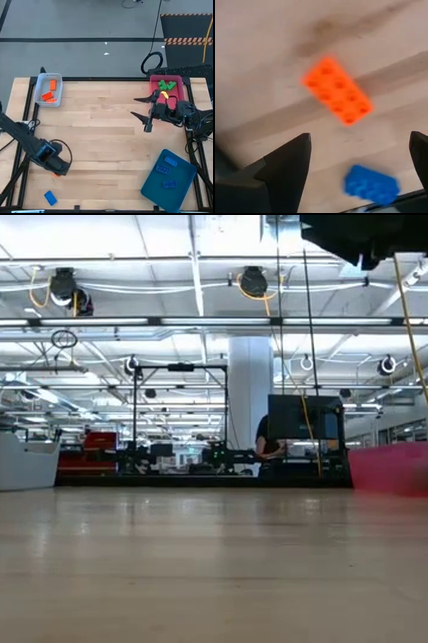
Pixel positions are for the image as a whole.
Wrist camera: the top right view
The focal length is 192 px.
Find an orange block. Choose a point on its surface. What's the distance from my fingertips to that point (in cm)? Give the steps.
Where the fingertips would meet: pixel (358, 141), depth ≈ 11.0 cm
Orange block: pixel (337, 90), depth ≈ 17.3 cm
Forward = object depth − fingertip depth = 17.3 − 11.0 = 6.3 cm
Right of the fingertips ≈ -1.3 cm
Down from the fingertips ≈ -3.5 cm
Straight-line distance = √(forward² + right² + down²) = √(6.3² + (-1.3)² + (-3.5)²) = 7.3 cm
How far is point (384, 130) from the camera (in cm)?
22.3
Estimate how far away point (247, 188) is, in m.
0.050
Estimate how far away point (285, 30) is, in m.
0.164
